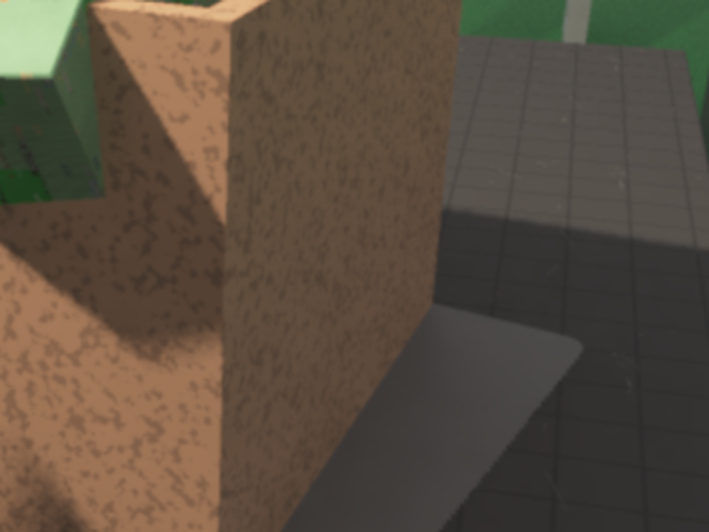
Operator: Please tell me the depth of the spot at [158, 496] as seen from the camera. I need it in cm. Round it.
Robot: 48 cm
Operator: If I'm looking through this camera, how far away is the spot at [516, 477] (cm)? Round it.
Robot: 61 cm
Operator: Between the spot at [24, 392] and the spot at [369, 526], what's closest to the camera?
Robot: the spot at [24, 392]
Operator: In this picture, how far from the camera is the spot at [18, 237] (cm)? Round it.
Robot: 46 cm
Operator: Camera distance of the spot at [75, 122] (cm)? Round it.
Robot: 42 cm
